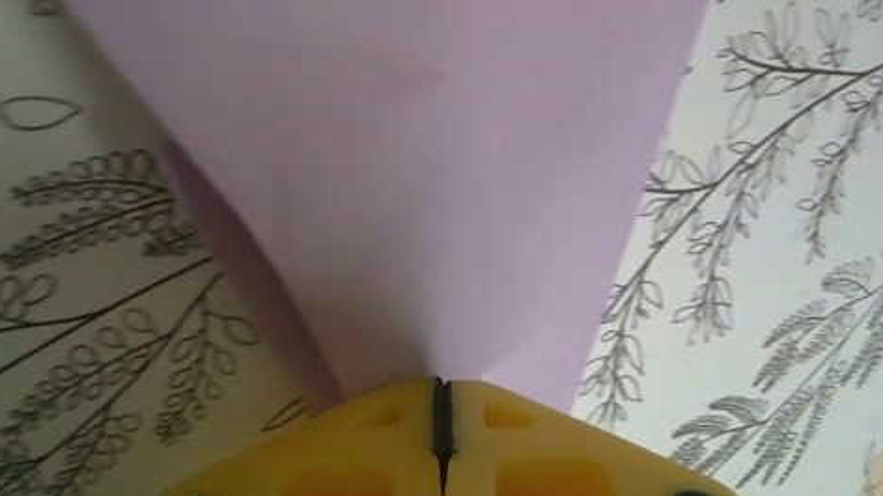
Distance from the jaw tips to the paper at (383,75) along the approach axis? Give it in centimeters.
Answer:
1.2cm
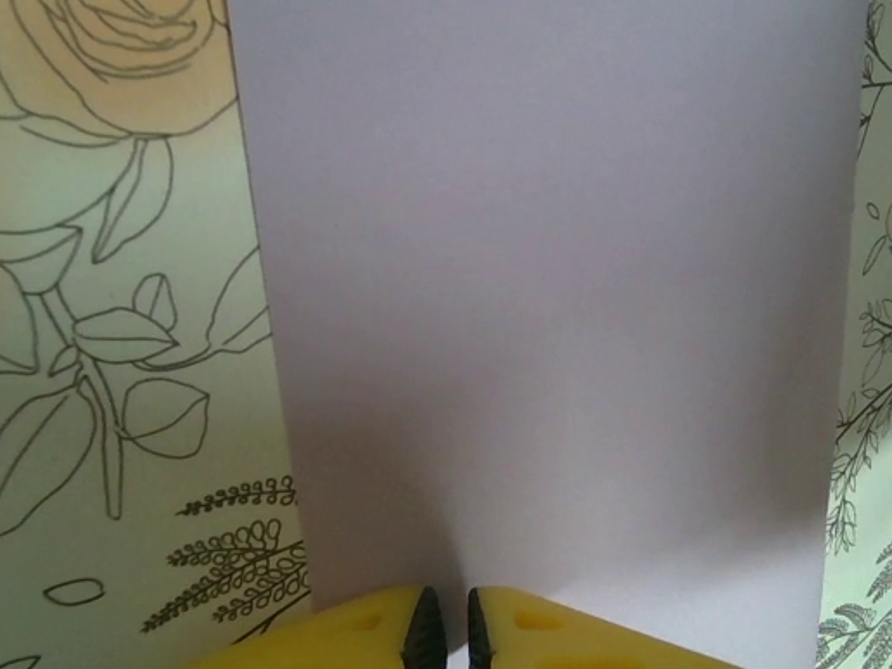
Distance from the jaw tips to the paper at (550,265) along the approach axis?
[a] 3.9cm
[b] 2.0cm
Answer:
b
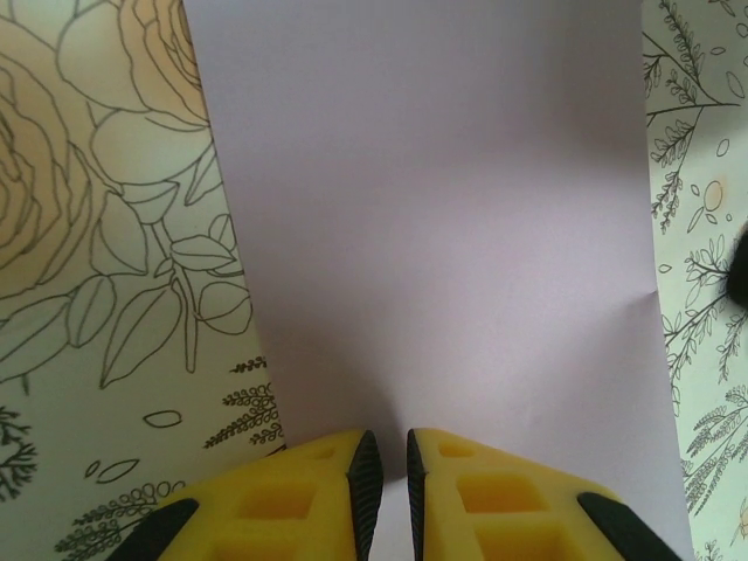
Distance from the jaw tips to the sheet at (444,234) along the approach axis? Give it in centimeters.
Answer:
1.8cm
